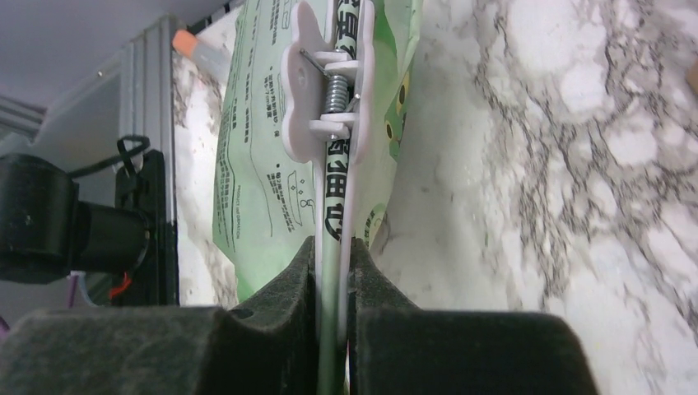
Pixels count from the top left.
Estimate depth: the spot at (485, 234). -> It's roughly 0.219 m from the lens.
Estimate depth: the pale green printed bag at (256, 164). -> It's roughly 0.168 m from the lens.
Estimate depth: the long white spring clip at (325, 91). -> It's roughly 0.108 m from the lens.
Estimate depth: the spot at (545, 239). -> It's roughly 0.203 m from the lens.
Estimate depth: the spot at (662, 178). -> It's roughly 0.185 m from the lens.
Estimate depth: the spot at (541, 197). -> It's roughly 0.209 m from the lens.
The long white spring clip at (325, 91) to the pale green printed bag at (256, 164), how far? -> Somewhere around 0.072 m.
